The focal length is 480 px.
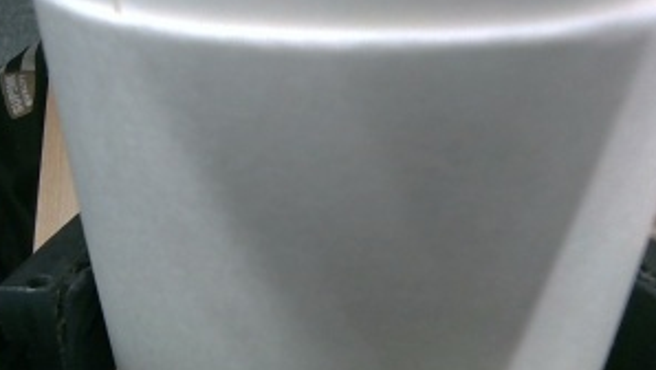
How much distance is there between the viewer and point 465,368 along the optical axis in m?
0.053

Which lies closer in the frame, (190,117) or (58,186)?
(190,117)

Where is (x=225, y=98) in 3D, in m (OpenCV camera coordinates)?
(-0.008, -0.007, 0.038)

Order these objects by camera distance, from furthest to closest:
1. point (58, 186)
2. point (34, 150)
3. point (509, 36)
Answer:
1. point (34, 150)
2. point (58, 186)
3. point (509, 36)

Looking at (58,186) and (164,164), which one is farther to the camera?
(58,186)

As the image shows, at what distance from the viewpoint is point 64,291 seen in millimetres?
64

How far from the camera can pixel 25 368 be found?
0.062 meters

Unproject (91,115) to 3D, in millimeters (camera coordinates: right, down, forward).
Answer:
(-23, -7, 44)

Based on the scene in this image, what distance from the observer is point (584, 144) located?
0.043 meters

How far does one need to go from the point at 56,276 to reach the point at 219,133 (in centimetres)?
4.3

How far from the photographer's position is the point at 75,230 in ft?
0.252

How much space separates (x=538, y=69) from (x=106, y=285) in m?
0.053

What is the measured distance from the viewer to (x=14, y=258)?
215 millimetres

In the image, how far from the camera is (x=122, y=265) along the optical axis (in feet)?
0.173

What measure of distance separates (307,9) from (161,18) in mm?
12

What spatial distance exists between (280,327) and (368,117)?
0.94 inches

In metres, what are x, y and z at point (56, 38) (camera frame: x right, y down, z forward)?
(-0.026, -0.014, 0.044)

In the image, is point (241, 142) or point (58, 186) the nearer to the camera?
point (241, 142)

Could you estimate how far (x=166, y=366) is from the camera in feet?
0.186

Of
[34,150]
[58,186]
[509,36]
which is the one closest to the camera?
[509,36]

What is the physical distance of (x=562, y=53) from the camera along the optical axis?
0.124 ft

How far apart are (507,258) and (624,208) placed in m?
0.014
